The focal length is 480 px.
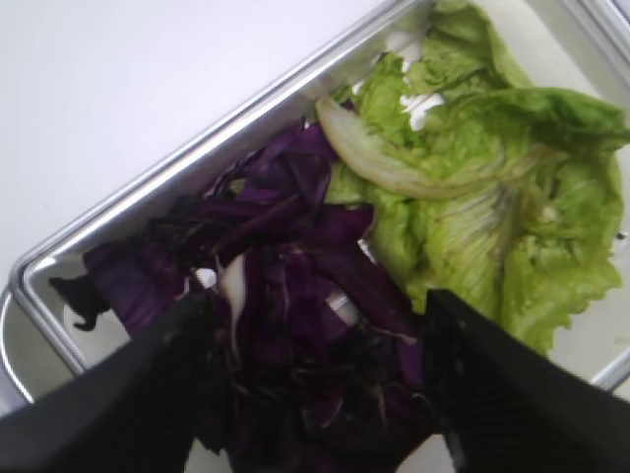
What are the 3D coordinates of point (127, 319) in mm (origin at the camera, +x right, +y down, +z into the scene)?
(-61, 34, 157)

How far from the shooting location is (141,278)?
0.162m

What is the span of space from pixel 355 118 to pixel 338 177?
0.073 ft

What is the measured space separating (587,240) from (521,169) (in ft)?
0.112

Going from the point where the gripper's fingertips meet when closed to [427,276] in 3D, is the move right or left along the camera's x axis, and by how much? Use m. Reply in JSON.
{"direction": "right", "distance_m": 0.037}

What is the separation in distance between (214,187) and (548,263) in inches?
4.81

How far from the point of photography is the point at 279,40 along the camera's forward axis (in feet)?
0.636

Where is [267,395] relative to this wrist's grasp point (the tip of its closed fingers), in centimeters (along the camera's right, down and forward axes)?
(-1.6, 2.8, 2.8)

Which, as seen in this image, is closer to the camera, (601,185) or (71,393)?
(71,393)

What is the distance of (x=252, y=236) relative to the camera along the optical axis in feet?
0.540

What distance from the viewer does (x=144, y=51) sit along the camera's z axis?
0.189 meters

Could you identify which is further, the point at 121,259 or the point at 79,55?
the point at 79,55

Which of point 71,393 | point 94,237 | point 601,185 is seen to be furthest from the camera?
point 601,185

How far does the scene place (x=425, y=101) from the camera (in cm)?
19.1

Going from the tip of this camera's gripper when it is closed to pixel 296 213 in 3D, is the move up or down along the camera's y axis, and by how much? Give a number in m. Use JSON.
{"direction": "up", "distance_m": 0.028}

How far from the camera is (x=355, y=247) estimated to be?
0.175 m

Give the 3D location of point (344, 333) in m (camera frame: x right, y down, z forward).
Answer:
(0.010, 0.043, 0.174)

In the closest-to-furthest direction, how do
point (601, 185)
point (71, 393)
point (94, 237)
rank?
point (71, 393), point (94, 237), point (601, 185)

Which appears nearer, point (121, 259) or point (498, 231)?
point (121, 259)

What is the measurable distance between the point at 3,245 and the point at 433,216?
0.523 feet

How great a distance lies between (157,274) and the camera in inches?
6.56

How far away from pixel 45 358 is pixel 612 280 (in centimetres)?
19.5

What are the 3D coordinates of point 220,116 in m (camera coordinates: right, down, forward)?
(-0.038, -0.038, 0.190)

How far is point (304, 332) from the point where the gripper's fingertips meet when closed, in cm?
4.6

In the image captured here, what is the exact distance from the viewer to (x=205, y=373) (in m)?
0.114

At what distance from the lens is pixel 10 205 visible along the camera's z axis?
0.181 meters

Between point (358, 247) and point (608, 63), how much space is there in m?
0.128
